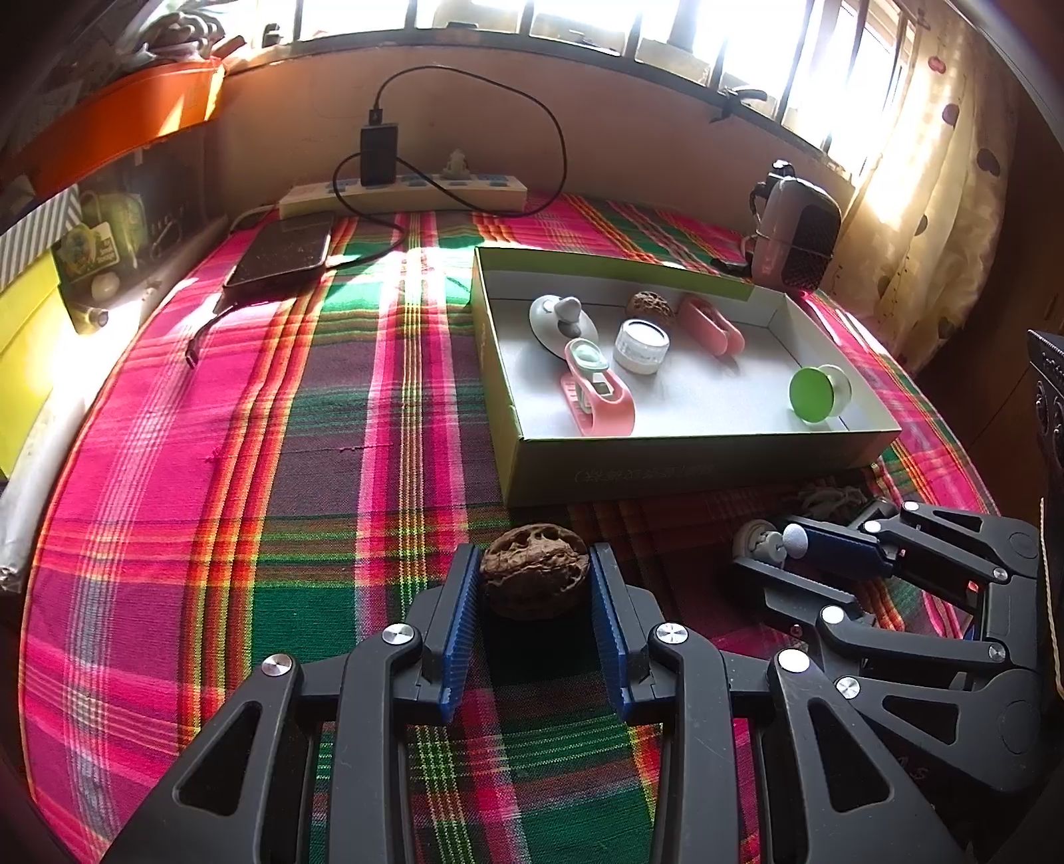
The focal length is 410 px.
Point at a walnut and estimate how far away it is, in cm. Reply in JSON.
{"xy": [533, 568], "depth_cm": 10.4}
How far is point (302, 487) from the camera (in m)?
0.136
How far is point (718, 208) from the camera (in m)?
0.515
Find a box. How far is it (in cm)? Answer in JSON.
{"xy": [733, 409], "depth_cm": 20.4}
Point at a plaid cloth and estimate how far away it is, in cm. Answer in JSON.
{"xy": [260, 502], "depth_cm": 12.8}
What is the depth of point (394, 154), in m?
0.315
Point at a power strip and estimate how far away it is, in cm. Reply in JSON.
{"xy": [485, 190], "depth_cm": 34.5}
